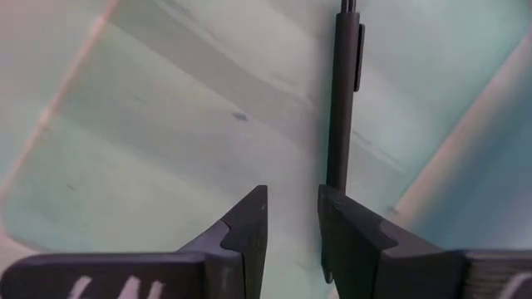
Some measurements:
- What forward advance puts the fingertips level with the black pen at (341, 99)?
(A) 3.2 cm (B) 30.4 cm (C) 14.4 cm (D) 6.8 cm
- (A)
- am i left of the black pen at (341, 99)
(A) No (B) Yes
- (B)
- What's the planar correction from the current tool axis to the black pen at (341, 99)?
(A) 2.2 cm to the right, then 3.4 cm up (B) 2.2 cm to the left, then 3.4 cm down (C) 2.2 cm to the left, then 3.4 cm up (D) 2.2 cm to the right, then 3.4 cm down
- (A)
